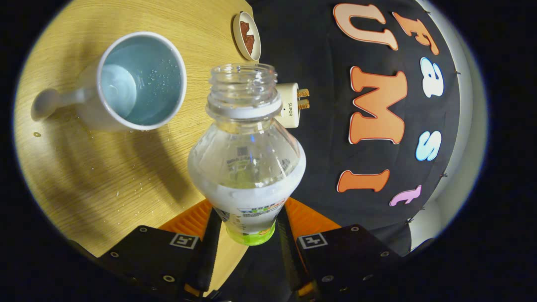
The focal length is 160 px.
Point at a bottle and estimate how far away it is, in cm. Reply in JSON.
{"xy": [247, 157], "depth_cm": 7.4}
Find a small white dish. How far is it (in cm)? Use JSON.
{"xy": [238, 19], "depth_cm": 40.5}
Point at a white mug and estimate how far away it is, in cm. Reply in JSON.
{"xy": [127, 101], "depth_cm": 16.1}
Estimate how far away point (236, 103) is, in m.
0.07
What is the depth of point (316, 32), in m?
0.54
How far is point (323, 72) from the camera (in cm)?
57.9
